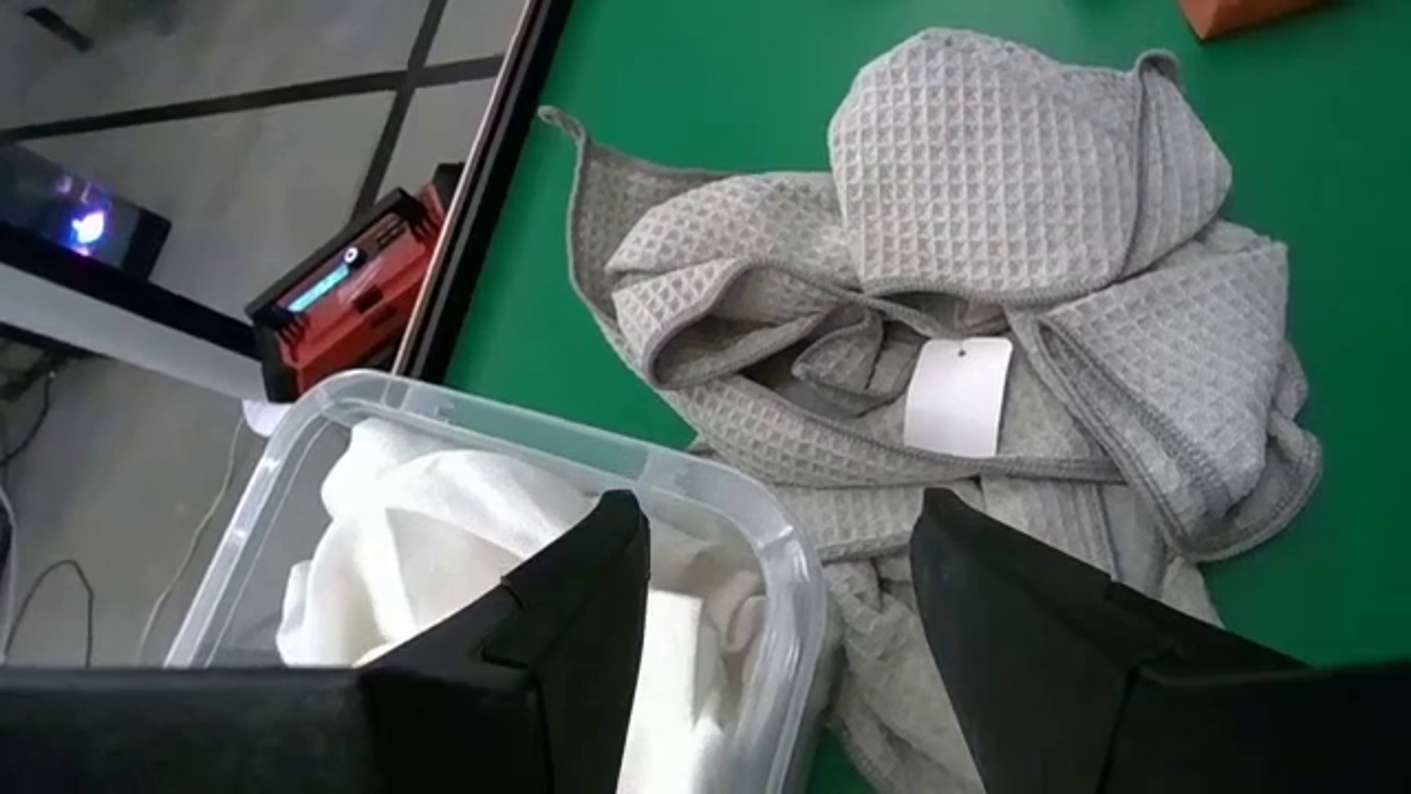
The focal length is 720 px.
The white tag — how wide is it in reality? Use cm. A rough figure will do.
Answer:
3 cm.
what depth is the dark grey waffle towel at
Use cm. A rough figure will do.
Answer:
27 cm.
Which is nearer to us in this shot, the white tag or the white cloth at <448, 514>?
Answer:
The white cloth.
